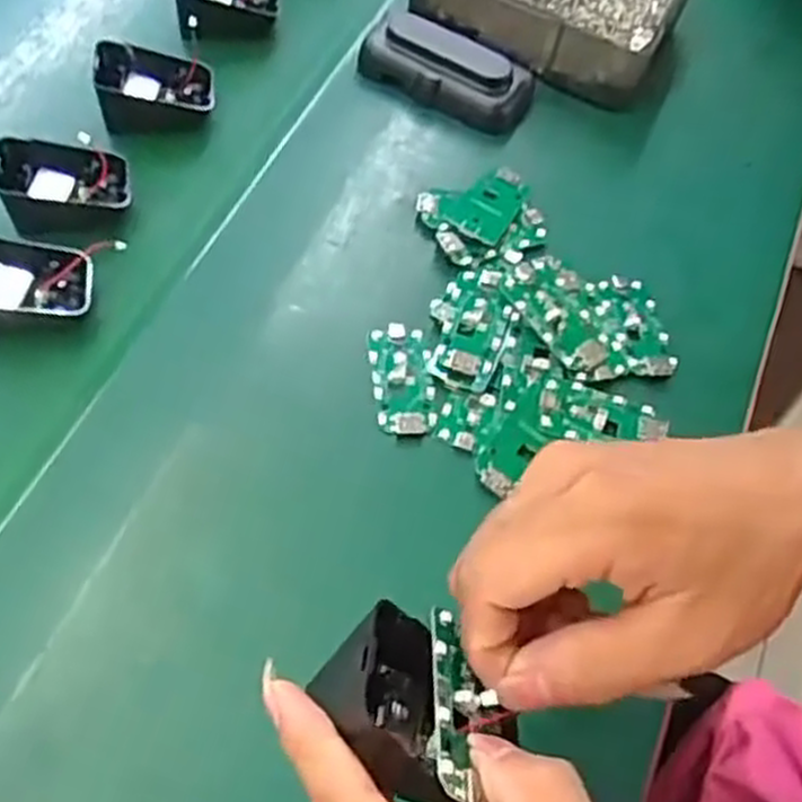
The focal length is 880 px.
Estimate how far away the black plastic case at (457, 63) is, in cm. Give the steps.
Endpoints: (365, 37), (527, 111)
Physical size ≈ 10.9 cm
Apparent size = √((527 - 365)² + (111 - 37)²) = 178 px
Depth = focal length · physical size / apparent size = 880 · 10.9 / 178 = 53.9 cm
